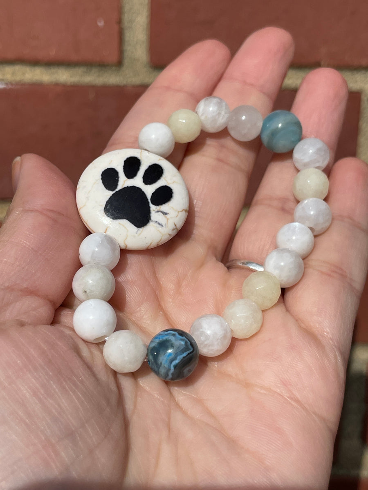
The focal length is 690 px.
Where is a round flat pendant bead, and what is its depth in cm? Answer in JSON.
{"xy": [132, 198], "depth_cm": 14.6}
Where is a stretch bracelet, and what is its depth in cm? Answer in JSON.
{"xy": [161, 212], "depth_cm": 14.7}
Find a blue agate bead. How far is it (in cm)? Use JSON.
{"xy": [172, 355], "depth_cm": 12.8}
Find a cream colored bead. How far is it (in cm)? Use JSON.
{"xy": [243, 318], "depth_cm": 13.7}
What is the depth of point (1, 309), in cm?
12.4
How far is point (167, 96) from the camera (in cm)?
16.4
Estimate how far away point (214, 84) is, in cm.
17.1
